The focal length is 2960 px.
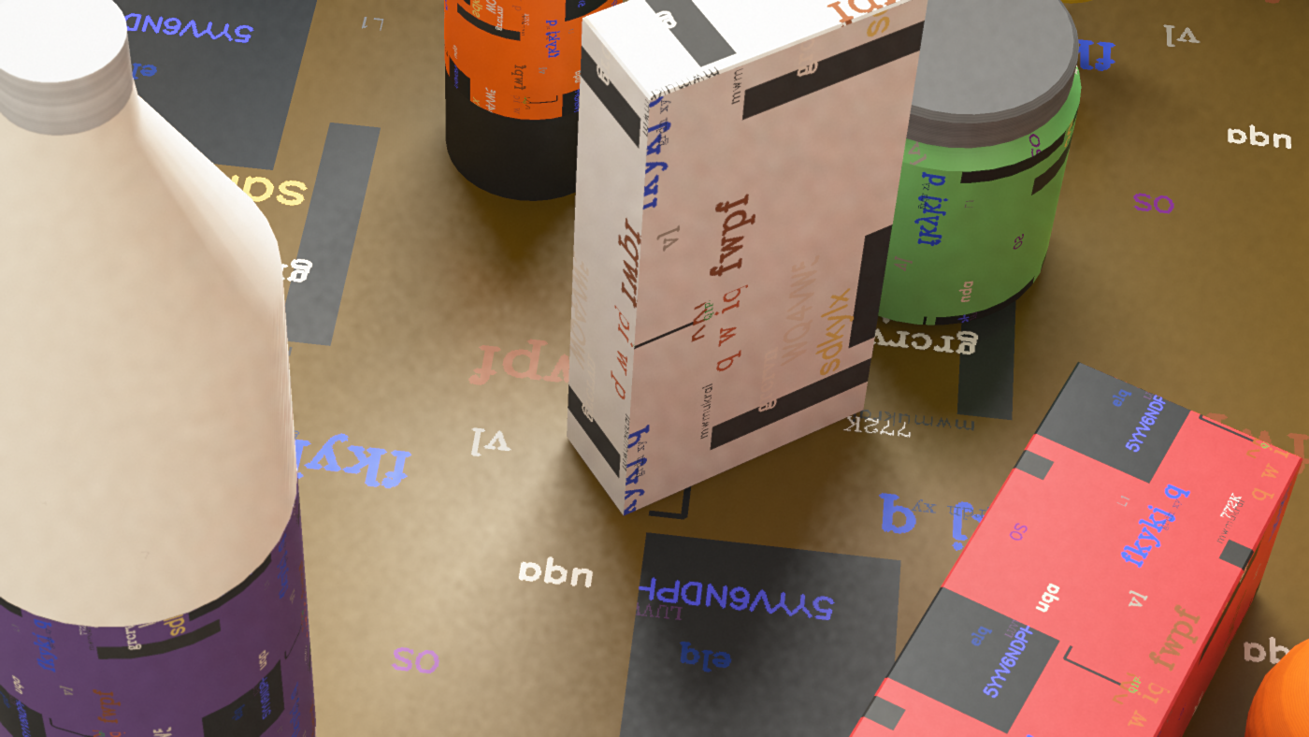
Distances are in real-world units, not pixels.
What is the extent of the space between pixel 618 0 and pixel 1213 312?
0.23 metres

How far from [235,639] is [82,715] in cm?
4.5

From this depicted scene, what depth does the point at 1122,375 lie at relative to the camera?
39.04 inches

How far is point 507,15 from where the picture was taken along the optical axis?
3.166ft

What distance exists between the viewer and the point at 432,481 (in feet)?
3.12

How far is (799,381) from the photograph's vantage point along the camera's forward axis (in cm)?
94.2

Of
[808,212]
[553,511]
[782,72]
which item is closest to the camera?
[782,72]

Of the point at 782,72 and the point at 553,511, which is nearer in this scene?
the point at 782,72

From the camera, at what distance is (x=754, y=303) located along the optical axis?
898 millimetres

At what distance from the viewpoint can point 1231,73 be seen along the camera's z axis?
108.8cm

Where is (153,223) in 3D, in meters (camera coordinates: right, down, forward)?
(-0.110, -0.032, 0.652)

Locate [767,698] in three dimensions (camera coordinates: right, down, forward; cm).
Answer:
(3.4, 10.0, 90.2)

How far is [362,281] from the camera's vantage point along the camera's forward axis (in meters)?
1.00

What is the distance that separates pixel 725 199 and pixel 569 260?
16.9 cm

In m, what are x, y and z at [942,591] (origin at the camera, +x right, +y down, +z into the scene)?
(0.082, 0.064, 0.846)

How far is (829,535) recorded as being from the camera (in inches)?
37.12

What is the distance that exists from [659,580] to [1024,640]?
0.14 metres

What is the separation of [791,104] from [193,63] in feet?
1.02

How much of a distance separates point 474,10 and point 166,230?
13.06 inches

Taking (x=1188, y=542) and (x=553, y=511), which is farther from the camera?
(x=553, y=511)

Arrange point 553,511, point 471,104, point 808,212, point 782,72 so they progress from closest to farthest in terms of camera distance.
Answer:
1. point 782,72
2. point 808,212
3. point 553,511
4. point 471,104

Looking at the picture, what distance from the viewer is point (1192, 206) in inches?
41.10
